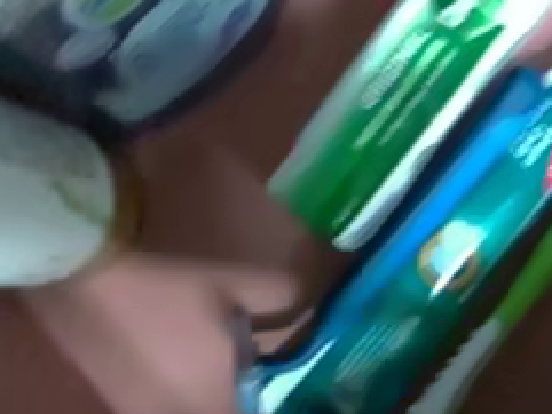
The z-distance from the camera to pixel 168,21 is 18 cm.
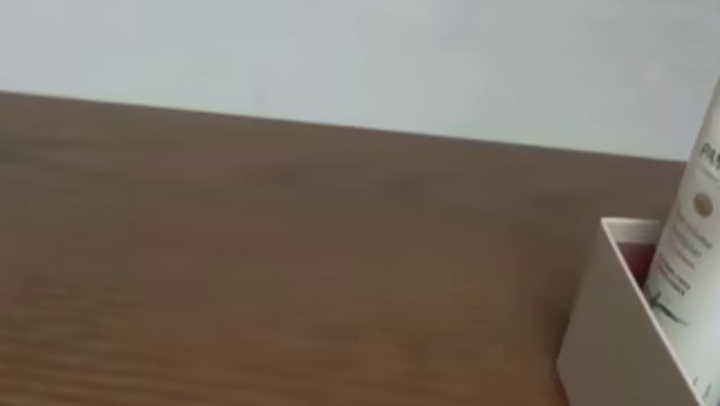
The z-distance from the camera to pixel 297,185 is 52 cm.
